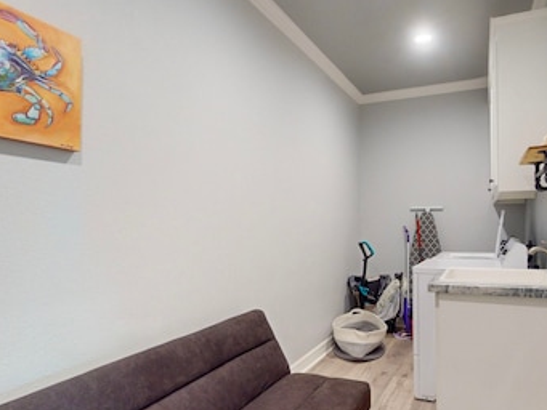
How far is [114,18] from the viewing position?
5.69ft

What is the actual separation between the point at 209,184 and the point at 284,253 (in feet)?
3.26

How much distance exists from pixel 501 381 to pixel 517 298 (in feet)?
1.36

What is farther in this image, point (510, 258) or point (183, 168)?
point (510, 258)

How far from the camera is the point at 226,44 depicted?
7.89ft

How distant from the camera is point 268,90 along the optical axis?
282 centimetres

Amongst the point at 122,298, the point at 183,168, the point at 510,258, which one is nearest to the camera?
the point at 122,298

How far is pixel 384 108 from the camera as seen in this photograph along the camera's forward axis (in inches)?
177

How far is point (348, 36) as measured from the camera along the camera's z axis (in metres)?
3.20

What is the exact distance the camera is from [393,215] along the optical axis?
14.3 feet

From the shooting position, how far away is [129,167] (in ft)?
5.75

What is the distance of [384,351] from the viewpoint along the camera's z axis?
3.38 metres

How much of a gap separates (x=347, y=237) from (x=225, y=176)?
2197mm

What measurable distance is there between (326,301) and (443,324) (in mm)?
1900

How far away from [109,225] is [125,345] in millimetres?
521

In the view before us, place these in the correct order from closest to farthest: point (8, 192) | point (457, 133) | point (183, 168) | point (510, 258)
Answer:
point (8, 192) → point (183, 168) → point (510, 258) → point (457, 133)

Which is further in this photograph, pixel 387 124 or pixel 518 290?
pixel 387 124

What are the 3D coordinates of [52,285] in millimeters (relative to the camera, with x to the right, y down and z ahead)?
(-759, 292, 1452)

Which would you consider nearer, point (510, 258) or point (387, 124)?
point (510, 258)

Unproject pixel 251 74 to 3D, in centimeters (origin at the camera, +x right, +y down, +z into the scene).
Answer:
(-12, -87, 263)

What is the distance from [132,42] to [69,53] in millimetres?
338

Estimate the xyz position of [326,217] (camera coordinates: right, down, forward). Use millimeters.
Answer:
(557, 127, 3689)

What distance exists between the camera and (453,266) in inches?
103
